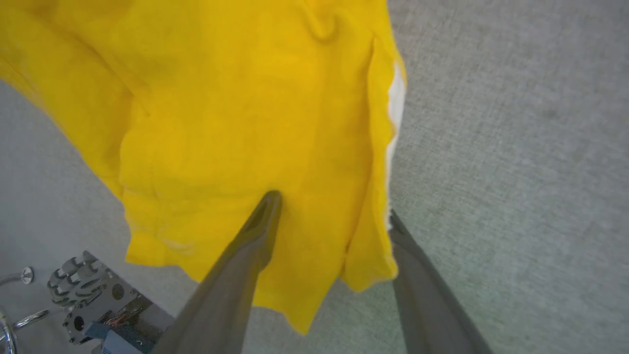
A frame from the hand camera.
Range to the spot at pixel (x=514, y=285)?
93 millimetres
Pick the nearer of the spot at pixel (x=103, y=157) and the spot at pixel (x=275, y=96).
The spot at pixel (x=275, y=96)
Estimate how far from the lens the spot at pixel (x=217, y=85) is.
108 millimetres
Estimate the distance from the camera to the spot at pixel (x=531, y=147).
90 millimetres
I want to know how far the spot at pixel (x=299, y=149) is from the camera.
107 millimetres
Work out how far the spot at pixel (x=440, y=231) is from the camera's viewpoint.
100 millimetres
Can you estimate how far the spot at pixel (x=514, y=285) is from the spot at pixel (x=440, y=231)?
34 millimetres
